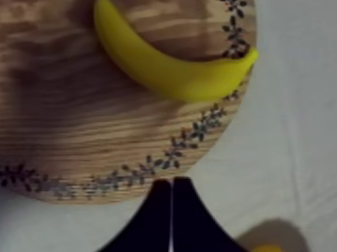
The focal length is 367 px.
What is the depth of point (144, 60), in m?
0.278
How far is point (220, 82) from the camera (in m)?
0.296
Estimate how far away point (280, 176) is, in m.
0.379
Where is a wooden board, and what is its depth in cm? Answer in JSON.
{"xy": [0, 70], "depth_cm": 27.4}
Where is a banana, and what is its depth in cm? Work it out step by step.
Pixel: (165, 61)
Edge pixels: (97, 35), (242, 81)
Span in the image = sqrt((242 - 97)^2 + (81 - 35)^2) = 152 px
Physical span: about 12.5 cm
Depth = focal length * physical span / span in the image = 367 * 12.5 / 152 = 30.2 cm
